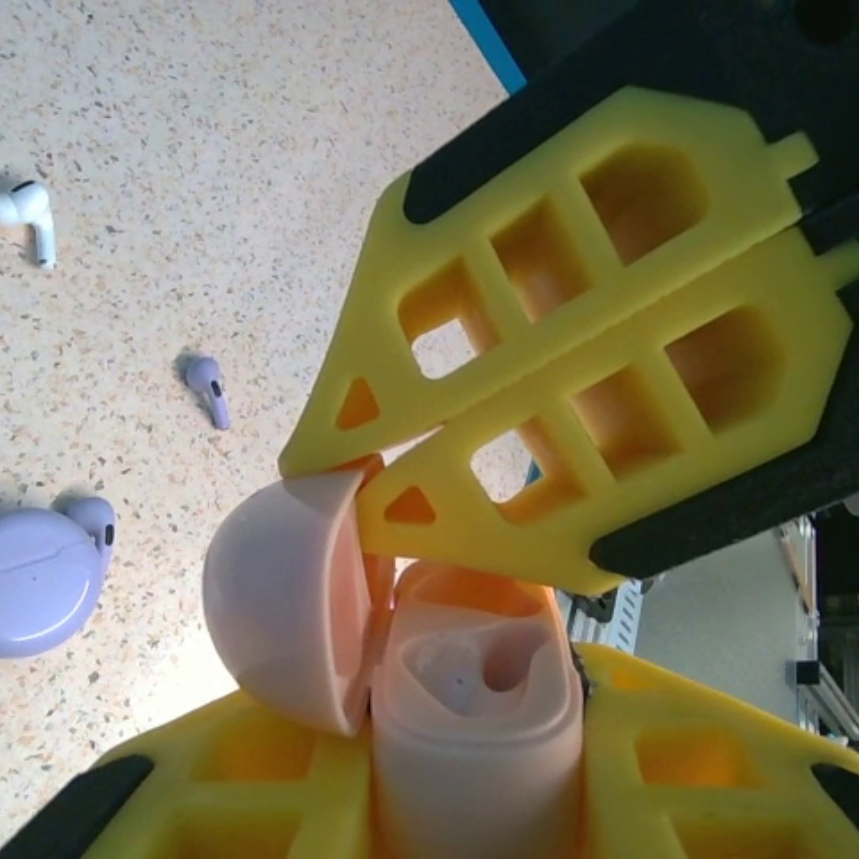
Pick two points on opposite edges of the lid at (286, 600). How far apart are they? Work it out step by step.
Actual size ≈ 2.4 cm
Edges: (280, 483), (293, 715)
Apparent size = sqrt((293 - 280)^2 + (715 - 483)^2) = 232 px
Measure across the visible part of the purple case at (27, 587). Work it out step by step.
Actual size ≈ 4.8 cm
Edges: (15, 509), (38, 654)
Apparent size = sqrt((38 - 15)^2 + (654 - 509)^2) = 147 px
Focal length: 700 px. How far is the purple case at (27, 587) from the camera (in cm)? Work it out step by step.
Distance from the camera = focal length * actual size / apparent size = 700 * 4.8 / 147 = 22.9 cm
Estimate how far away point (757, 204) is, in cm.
6.4
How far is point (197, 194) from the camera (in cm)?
33.3
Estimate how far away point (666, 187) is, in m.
0.07
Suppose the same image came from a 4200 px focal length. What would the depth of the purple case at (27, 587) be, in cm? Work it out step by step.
Distance from the camera = focal length * actual size / apparent size = 4200 * 4.8 / 147 = 137.1 cm
